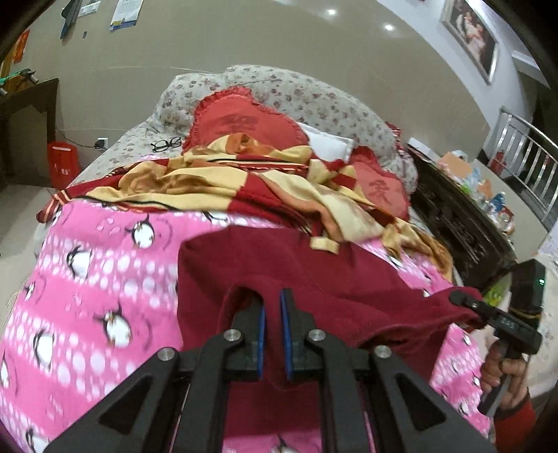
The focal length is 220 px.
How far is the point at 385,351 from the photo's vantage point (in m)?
0.063

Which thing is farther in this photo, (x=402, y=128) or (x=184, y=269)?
(x=402, y=128)

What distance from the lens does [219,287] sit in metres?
0.220

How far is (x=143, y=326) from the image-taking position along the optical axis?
0.199 metres

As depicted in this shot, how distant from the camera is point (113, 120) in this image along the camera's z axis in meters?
0.863

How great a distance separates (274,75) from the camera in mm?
676

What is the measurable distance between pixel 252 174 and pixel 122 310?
32.5 cm

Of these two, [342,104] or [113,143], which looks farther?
[113,143]

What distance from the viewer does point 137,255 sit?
239 millimetres

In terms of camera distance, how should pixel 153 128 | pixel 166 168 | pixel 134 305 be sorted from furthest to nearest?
pixel 153 128 → pixel 166 168 → pixel 134 305

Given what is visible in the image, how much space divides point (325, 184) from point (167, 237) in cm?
39.5

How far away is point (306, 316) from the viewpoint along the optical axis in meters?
0.091

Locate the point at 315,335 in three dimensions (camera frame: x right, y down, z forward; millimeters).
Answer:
(18, 38, 75)

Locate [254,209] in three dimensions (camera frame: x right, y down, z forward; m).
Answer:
(-0.023, -0.045, 0.337)

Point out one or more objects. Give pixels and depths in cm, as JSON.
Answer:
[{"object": "flowered bolster", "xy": [314, 97], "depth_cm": 72.6}, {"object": "pink penguin-print blanket", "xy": [91, 289], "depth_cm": 19.4}, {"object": "dark red garment", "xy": [324, 275], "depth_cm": 30.3}]

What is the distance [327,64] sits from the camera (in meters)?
0.799

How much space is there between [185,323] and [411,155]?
61.23 inches

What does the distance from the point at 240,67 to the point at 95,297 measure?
2.991 ft
